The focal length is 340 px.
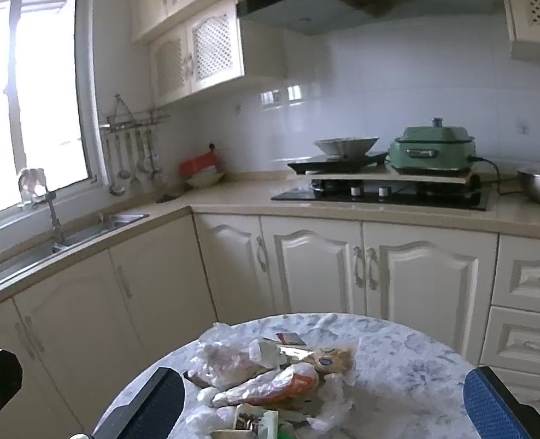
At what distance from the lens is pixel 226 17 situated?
1.429 meters

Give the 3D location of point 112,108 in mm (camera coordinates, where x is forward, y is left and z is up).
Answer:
(1699, 898, 648)

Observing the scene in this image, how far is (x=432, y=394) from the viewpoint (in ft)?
1.169

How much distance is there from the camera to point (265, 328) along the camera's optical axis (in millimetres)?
590

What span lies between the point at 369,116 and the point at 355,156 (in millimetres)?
400

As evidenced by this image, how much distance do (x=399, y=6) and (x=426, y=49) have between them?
0.743 feet

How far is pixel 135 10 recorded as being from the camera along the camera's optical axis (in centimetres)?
165.7

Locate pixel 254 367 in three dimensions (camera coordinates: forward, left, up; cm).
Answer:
(42.2, 2.5, -19.6)

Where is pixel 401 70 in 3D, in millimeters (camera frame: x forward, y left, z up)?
(1291, -539, 668)

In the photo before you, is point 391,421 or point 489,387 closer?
point 489,387

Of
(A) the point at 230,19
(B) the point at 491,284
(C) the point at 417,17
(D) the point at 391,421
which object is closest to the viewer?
(D) the point at 391,421

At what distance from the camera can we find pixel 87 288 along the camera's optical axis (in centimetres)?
112.2

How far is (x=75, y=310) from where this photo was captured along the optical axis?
3.538 feet

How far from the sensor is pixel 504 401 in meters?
0.065

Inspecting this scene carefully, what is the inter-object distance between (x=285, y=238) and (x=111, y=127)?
1.220 m

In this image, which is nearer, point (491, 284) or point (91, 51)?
point (491, 284)

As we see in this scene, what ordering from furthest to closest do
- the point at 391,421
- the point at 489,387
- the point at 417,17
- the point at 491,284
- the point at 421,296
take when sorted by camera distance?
the point at 417,17
the point at 421,296
the point at 491,284
the point at 391,421
the point at 489,387

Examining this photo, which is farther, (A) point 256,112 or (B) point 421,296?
(A) point 256,112

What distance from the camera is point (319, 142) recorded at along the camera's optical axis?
123.9 centimetres

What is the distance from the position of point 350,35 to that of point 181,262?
1.293 meters

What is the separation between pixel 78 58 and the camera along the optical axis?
1.562 m

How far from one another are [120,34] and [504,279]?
7.213 feet

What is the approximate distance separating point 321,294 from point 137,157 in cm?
133.2
